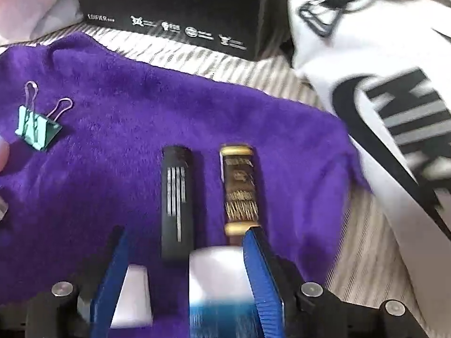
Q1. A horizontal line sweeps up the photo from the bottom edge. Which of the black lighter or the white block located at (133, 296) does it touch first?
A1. the white block

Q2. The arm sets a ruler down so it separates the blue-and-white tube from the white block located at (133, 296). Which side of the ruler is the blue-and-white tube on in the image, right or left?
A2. right

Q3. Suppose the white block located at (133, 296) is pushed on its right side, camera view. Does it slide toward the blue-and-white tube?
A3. no

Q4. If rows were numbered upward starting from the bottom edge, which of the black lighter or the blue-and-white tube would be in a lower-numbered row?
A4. the blue-and-white tube

